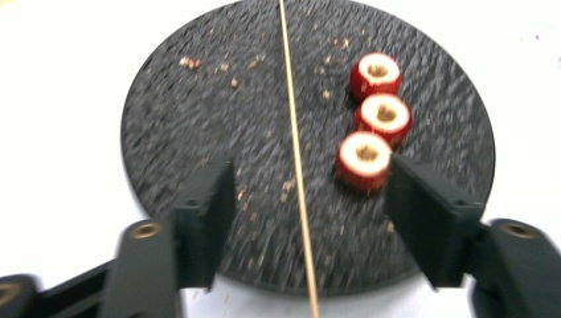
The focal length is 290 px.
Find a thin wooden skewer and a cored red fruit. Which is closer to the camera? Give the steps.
Thin wooden skewer: pixel (312, 290), depth: about 11.7 cm
Cored red fruit: pixel (375, 78), depth: about 17.1 cm
Compare the depths: 11.7 < 17.1
Answer: thin wooden skewer
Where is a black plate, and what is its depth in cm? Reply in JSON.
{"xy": [193, 118], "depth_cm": 16.8}
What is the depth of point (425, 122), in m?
0.172
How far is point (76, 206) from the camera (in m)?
0.155
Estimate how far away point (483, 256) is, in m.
0.065
